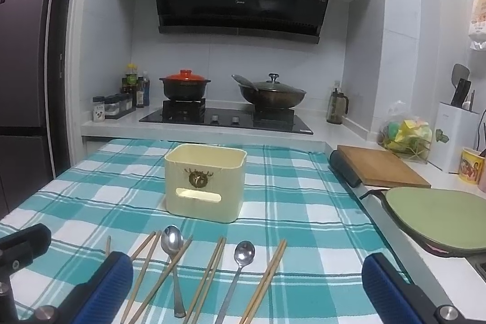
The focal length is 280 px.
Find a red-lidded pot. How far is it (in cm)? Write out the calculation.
Location: (185, 86)
Endpoints: (163, 85), (206, 85)
Size in pixels = 206 - 163 = 43 px
Physical size ≈ 20.0 cm
Distance = focal length * physical size / size in pixels = 280 * 20.0 / 43 = 130.2 cm
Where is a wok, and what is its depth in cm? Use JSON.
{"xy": [271, 95], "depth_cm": 116.0}
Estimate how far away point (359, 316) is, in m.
0.340
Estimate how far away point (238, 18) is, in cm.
126.9
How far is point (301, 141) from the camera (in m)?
1.044
